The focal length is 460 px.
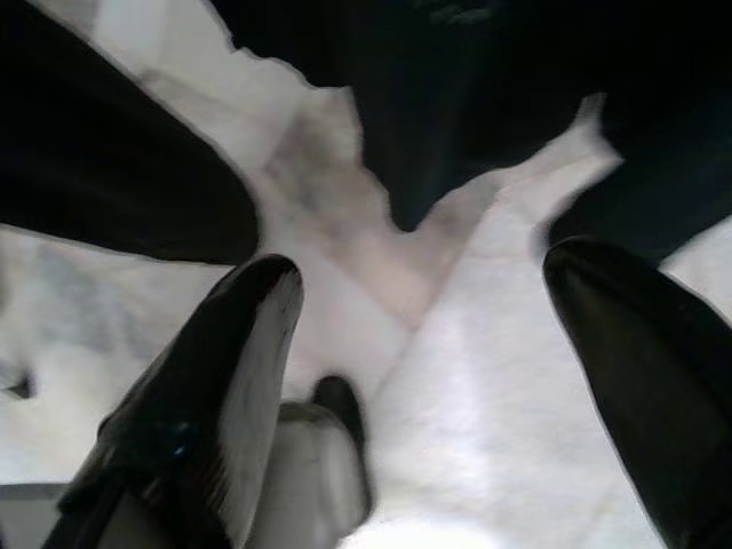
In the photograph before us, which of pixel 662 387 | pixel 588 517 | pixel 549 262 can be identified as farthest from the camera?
pixel 588 517

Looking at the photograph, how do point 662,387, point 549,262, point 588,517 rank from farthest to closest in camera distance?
point 588,517
point 549,262
point 662,387

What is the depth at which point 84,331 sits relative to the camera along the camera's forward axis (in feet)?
2.13

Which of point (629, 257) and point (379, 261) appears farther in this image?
point (379, 261)

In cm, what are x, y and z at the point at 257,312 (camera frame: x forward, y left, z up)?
(7.2, 1.7, -0.7)

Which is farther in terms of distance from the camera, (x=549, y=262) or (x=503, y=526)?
(x=503, y=526)

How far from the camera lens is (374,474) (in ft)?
1.97

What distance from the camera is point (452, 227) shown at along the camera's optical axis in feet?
2.03

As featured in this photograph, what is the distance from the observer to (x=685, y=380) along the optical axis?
0.06 meters

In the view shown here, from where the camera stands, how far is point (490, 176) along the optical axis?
620 mm

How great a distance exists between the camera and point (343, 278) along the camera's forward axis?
624 mm

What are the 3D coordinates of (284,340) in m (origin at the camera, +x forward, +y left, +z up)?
(0.090, 0.016, -0.014)

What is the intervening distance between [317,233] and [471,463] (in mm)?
365

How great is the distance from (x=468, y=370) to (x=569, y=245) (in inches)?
21.18

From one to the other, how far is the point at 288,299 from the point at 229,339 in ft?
0.09

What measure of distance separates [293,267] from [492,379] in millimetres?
555

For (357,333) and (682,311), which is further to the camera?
(357,333)

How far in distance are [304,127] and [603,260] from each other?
611mm

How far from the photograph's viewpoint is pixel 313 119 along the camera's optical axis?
2.123 feet

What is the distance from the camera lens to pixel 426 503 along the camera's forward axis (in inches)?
23.44

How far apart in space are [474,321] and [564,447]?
0.647 feet

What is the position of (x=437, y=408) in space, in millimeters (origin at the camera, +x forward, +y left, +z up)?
(603, -93, -184)

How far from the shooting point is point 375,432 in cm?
60.5
